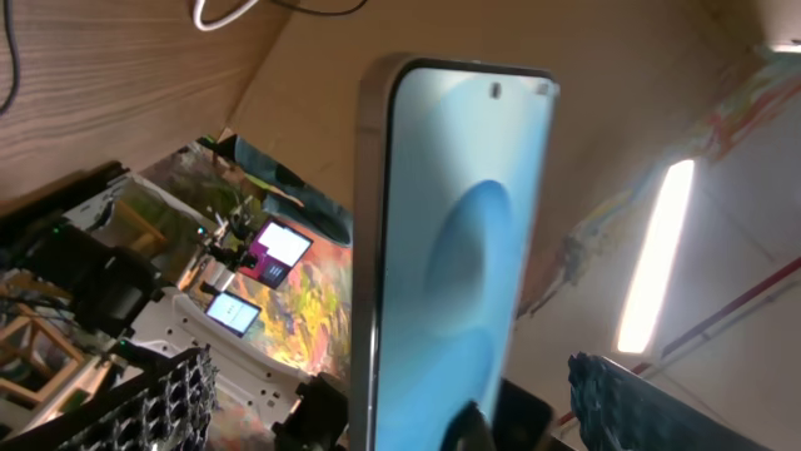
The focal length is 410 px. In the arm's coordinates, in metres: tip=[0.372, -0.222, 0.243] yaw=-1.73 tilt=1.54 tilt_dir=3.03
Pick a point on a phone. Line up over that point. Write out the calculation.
Phone: at (454, 117)
Spot straight below the gripper: (397, 370)
Offset right in the picture ~ 0.052 m
Offset up in the picture ~ -0.014 m (measured parallel to the ground, though from here the point appears above the landing spot)
Picture right, in the arm's axes = (cos(yaw), sin(yaw)) = (cos(-1.73), sin(-1.73)) = (-0.159, -0.987)
Picture up, in the arm's axes = (-sin(yaw), cos(yaw)) = (0.987, -0.159)
Move = offset right * picture right + offset up * picture up = 0.052 * (-0.159, -0.987) + (-0.014) * (0.987, -0.159) = (-0.022, -0.049) m
Goal = tip + move = (0.372, -0.222) + (-0.022, -0.049) = (0.350, -0.271) m
Length of the move = sqrt((-0.022)**2 + (-0.049)**2) = 0.054 m
Lined up already (within 0.02 m)? 0.054 >= 0.02, so no
